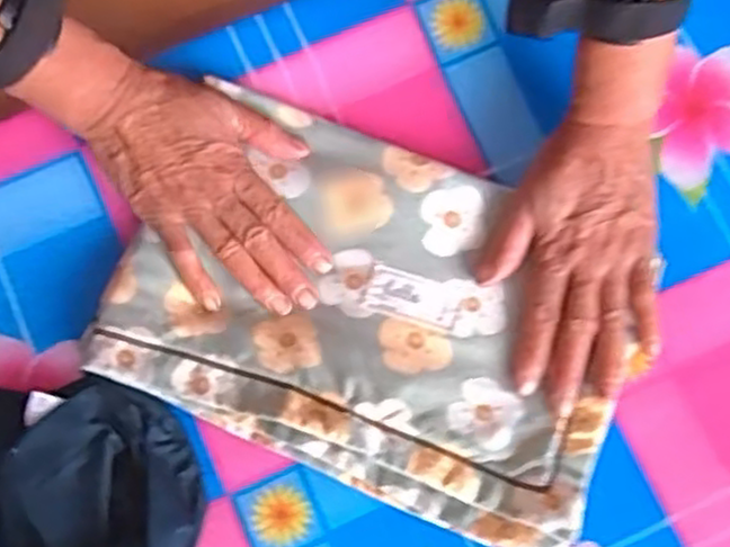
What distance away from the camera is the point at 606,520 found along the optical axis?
1.672 feet

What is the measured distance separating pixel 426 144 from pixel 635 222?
14.3cm

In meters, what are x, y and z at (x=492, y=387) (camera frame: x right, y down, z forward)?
(0.079, 0.071, 0.517)

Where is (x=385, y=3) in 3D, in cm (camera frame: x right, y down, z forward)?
(1.4, -18.2, 57.3)

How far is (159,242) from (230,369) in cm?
9.6

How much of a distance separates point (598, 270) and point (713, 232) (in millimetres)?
94

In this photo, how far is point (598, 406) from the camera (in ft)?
1.686

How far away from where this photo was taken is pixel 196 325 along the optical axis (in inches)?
20.37

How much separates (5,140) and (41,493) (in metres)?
0.229

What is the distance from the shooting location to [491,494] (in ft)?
1.617

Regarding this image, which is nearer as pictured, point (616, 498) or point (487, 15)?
point (616, 498)

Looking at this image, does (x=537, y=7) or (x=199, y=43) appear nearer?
(x=537, y=7)

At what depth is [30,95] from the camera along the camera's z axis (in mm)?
480

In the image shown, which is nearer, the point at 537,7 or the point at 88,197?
the point at 537,7

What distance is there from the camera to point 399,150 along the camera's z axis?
543mm

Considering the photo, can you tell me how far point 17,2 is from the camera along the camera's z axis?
17.34 inches

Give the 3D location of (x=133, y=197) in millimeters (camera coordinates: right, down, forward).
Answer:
(-144, -47, 518)

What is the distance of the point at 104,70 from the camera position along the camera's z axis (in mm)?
490

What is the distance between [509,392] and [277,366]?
0.474ft

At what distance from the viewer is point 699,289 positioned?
1.773 ft
